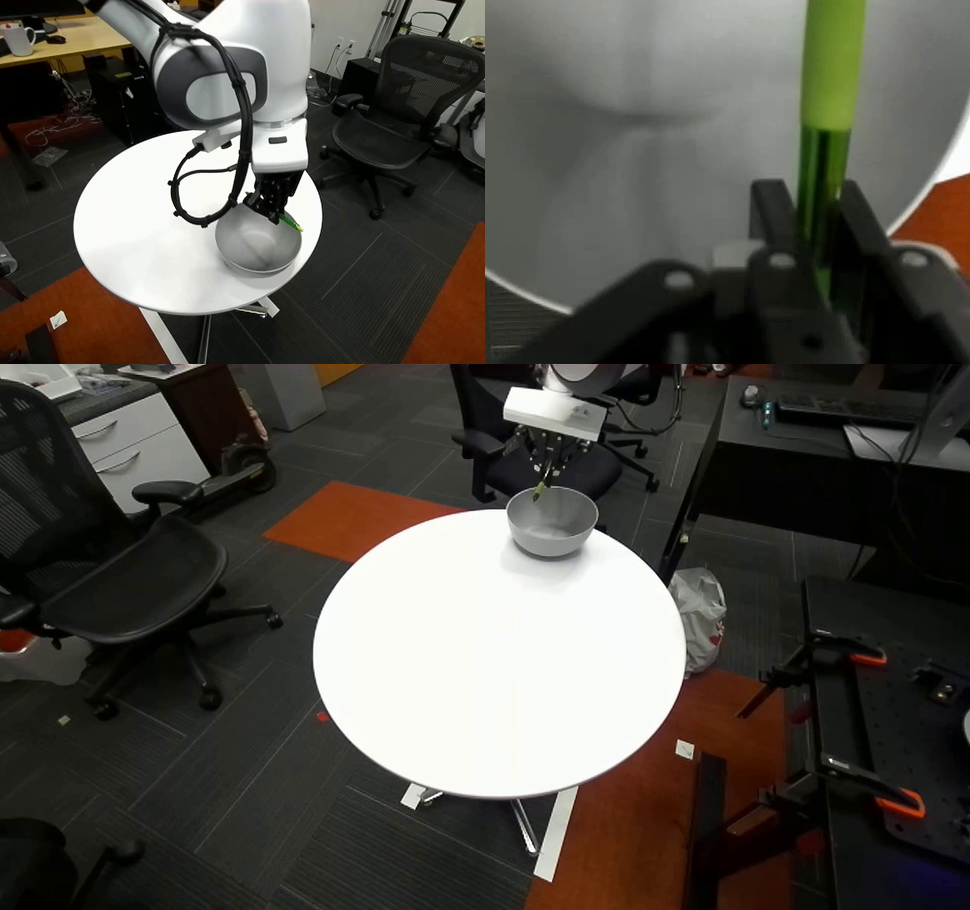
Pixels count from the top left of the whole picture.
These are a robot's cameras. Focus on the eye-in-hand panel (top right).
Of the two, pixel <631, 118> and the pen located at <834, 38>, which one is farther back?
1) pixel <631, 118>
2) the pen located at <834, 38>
1) pixel <631, 118>
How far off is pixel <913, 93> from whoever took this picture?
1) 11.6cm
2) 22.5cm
2) 22.5cm
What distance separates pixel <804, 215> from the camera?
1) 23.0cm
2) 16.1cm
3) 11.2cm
2) 16.1cm
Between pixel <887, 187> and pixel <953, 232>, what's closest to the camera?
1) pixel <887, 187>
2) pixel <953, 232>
1) pixel <887, 187>
